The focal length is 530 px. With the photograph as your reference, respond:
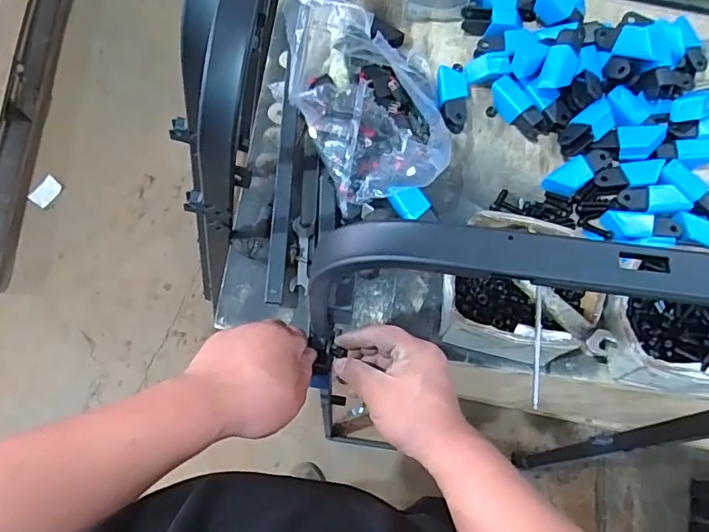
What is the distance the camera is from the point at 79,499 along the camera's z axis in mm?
306

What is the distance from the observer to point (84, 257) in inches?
57.56

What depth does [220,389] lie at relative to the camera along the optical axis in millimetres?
374

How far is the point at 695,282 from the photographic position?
0.33 meters

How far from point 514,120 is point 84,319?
1.23 meters

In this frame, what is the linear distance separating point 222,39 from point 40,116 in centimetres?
150.0

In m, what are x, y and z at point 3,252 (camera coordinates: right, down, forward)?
(-0.994, -0.037, 1.442)

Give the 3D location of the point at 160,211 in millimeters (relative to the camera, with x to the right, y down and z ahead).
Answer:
(-570, -158, 1519)

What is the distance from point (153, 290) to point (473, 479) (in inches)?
48.89

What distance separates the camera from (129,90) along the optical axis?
1654mm

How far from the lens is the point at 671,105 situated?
69.7 centimetres

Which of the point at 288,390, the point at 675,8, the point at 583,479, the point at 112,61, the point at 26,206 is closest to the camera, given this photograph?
the point at 288,390

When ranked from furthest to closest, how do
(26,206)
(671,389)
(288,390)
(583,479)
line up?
(26,206)
(583,479)
(671,389)
(288,390)

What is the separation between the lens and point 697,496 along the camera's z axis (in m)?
1.34

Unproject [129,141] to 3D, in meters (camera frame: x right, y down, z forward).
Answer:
(-0.693, -0.382, 1.601)

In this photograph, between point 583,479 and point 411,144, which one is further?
point 583,479

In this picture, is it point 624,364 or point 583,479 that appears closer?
point 624,364

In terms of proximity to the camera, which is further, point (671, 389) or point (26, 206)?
point (26, 206)

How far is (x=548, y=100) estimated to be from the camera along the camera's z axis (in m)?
0.70

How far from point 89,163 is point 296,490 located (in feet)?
4.93

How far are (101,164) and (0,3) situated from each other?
573 mm

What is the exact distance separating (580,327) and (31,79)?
1716 millimetres

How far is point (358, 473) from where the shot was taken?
50.26 inches
